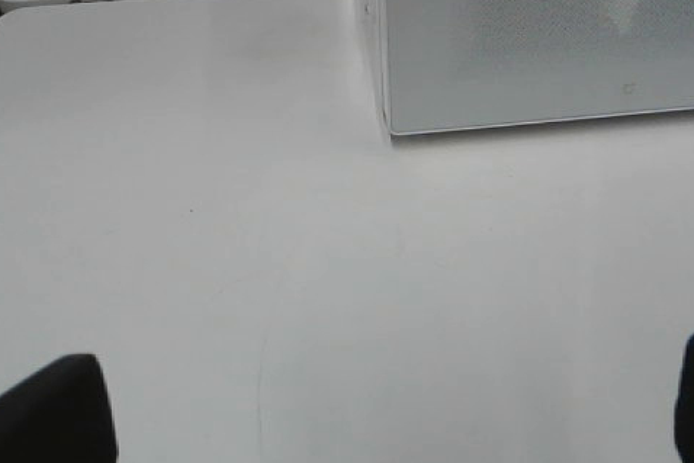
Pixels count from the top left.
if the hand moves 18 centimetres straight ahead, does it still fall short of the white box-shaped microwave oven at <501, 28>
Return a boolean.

True

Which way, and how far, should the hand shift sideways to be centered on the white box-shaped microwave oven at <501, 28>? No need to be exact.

8 centimetres right, more or less.

